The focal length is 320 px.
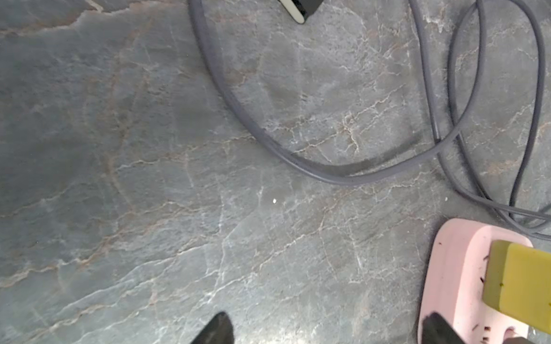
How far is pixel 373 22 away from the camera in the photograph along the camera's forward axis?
0.183 meters

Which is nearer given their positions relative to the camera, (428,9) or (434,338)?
(434,338)

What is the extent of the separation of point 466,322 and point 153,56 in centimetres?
22.6

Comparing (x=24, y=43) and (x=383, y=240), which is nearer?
(x=24, y=43)

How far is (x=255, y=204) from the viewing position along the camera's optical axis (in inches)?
6.40

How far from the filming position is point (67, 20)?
0.128m

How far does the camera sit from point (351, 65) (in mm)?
179

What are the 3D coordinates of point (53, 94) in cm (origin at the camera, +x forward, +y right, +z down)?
(12.9, -7.8, -2.7)

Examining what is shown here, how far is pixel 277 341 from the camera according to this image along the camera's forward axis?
173 mm

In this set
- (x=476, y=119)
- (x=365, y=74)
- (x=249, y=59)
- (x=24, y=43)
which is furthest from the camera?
(x=476, y=119)

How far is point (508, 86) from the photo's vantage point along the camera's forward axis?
0.246 metres

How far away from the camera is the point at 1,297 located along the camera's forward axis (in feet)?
0.425

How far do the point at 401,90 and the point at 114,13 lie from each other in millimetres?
159

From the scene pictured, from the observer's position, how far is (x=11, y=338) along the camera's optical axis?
0.132m

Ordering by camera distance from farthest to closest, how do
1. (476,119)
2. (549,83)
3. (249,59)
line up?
(549,83) > (476,119) > (249,59)

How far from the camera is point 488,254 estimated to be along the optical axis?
0.649 ft

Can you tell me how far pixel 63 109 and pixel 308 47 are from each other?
0.109 metres

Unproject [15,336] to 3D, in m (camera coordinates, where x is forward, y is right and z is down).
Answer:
(0.132, -0.088, 0.052)

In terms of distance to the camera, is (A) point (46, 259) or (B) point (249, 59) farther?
(B) point (249, 59)

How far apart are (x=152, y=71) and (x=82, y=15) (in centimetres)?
2.9

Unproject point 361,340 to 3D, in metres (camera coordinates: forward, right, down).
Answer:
(0.196, 0.054, 0.096)

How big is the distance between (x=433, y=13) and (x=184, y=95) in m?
0.178

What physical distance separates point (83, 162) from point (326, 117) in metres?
0.111
